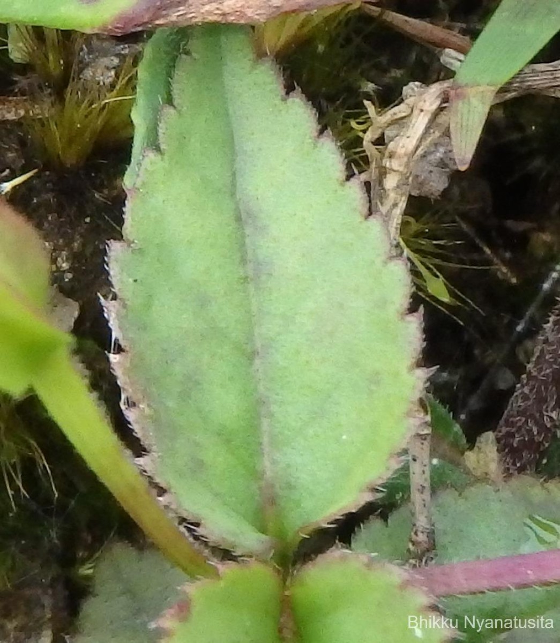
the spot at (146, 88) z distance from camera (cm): 6.6
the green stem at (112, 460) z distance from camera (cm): 6.5
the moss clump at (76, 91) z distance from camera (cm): 7.6
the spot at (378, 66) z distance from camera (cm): 8.2
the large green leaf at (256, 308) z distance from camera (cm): 6.3
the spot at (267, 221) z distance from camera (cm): 6.3
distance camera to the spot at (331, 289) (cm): 6.2
